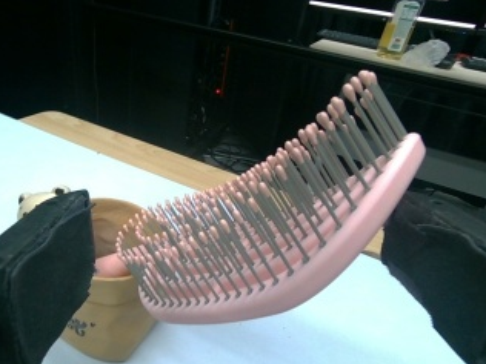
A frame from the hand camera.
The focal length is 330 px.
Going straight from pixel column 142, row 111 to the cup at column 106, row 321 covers 155.2 cm.
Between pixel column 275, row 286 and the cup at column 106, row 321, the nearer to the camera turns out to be pixel column 275, row 286.
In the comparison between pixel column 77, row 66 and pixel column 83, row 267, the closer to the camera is pixel column 83, row 267.
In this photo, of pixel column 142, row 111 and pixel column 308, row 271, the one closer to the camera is pixel column 308, row 271.
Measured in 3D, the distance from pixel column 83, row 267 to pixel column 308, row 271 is 5.5 cm.
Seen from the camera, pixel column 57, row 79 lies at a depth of 131.5 cm.
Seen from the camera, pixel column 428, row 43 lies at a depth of 100.8 cm.
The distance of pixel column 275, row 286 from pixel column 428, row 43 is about 114.4 cm.
